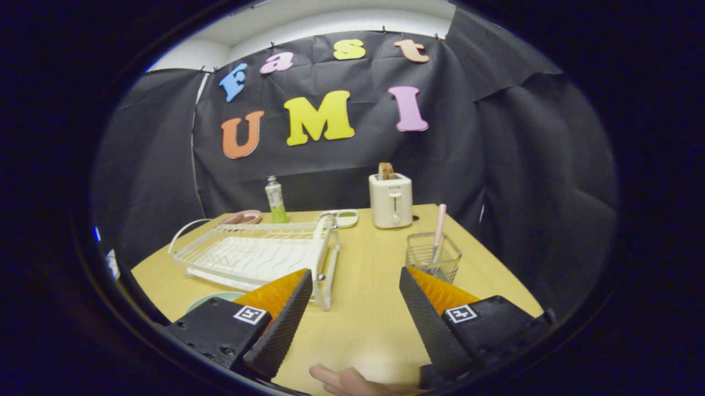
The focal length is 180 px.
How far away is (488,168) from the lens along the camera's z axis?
2.461 feet

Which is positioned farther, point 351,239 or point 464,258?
point 351,239

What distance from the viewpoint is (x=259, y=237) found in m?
0.522

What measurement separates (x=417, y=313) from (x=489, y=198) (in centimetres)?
97.4

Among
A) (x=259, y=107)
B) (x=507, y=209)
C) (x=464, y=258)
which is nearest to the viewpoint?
(x=464, y=258)

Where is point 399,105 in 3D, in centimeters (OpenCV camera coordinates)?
(20.7, -55.1, 74.8)

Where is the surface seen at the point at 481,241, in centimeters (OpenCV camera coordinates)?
(75.5, 28.1, 86.4)

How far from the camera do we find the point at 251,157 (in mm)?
828

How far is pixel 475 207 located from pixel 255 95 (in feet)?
4.960

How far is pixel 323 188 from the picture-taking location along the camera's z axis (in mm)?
875

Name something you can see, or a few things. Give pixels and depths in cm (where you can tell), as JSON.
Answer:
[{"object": "pink-handled spoon", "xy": [439, 225]}, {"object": "pale green plate", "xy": [224, 296]}, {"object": "pink dish", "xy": [242, 217], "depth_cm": 72.4}, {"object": "tabletop", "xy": [363, 324], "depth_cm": 20.2}, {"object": "clear mesh basket", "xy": [433, 257]}, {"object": "white wire dish rack", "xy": [253, 256]}]

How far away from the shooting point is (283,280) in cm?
11.2

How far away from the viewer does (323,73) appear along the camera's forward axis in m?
0.706

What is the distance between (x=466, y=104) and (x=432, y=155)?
443 millimetres

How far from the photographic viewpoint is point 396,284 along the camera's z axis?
0.998ft

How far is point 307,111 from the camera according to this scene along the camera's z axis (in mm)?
775

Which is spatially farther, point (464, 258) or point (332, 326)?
point (464, 258)

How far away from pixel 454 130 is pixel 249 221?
1098 millimetres
